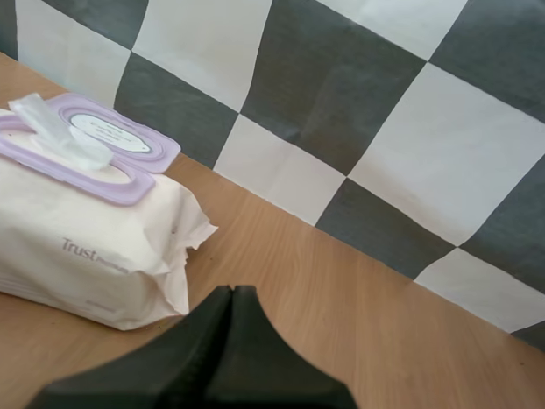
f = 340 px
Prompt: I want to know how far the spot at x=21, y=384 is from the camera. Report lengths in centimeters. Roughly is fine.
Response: 19 centimeters

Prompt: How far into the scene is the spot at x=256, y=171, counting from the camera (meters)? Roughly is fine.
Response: 0.45 meters

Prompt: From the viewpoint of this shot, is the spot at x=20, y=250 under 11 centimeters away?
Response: no

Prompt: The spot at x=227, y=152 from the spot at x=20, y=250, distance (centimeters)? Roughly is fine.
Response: 29 centimeters

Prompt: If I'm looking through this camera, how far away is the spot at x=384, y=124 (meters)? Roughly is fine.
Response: 0.36 meters

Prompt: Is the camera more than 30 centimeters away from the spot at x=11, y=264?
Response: no

